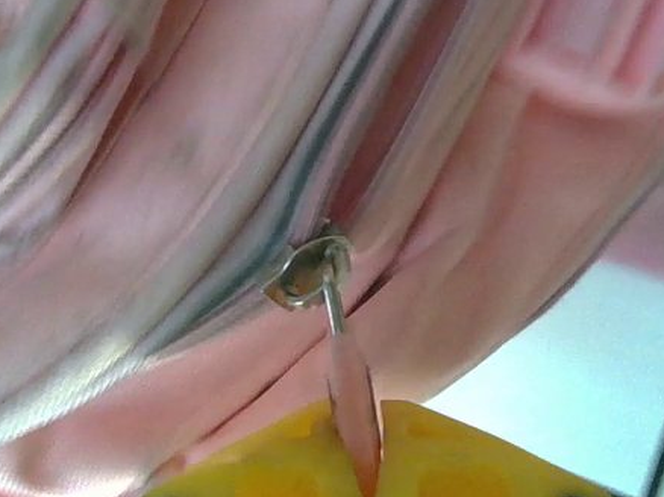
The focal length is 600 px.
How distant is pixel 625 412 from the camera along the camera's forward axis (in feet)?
0.53

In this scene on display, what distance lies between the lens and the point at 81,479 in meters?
0.13

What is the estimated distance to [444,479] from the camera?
2.83 inches

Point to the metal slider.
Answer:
(310,270)

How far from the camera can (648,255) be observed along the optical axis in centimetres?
15.7

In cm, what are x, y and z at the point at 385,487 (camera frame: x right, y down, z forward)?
(0.6, 2.6, 6.7)

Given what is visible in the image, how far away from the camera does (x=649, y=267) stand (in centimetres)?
15.7

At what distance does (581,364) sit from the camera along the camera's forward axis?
16.5 centimetres

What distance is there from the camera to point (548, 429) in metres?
0.17

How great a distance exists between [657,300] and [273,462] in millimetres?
126

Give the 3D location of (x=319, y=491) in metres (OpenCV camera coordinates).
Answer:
(-0.001, 0.028, 0.070)

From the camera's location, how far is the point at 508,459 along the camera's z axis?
0.235 ft

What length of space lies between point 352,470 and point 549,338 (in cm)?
11.3
